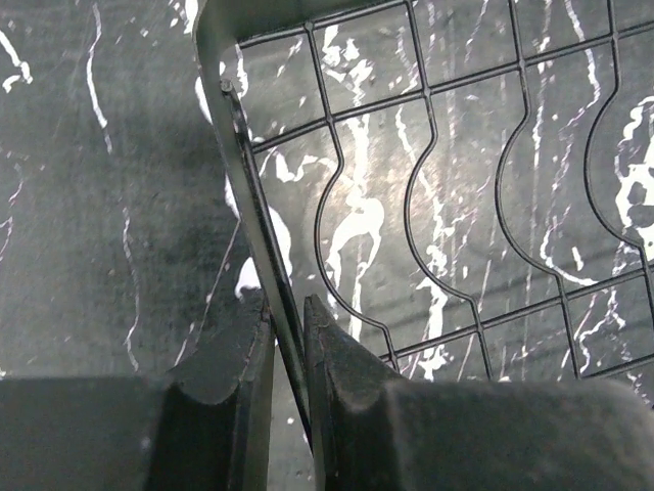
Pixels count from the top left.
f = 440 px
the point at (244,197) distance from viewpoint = 17 centimeters.
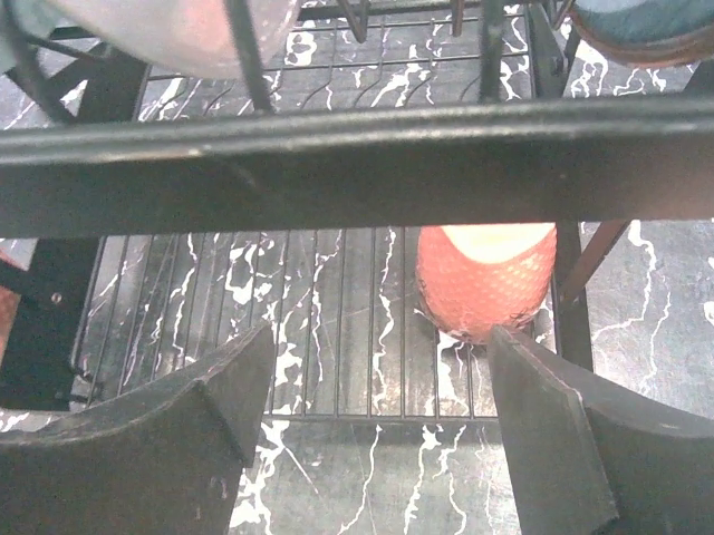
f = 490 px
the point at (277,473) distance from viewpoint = 27 centimeters.
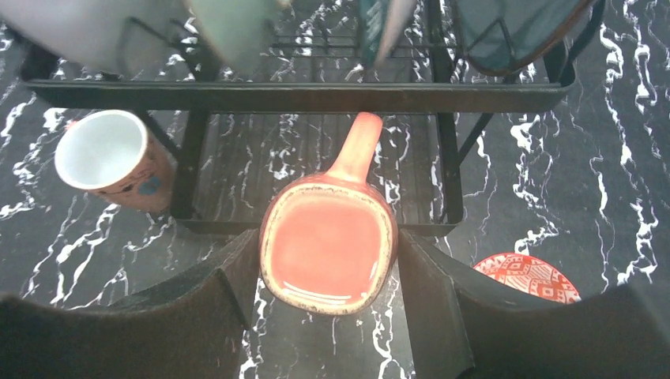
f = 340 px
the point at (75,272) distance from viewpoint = 37 centimeters.
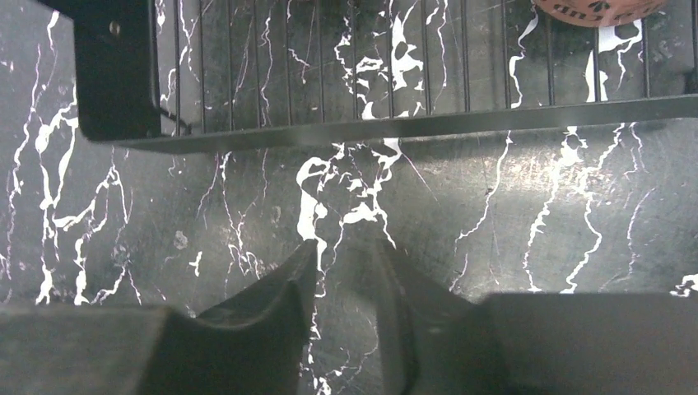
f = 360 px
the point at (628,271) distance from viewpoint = 17 centimeters.
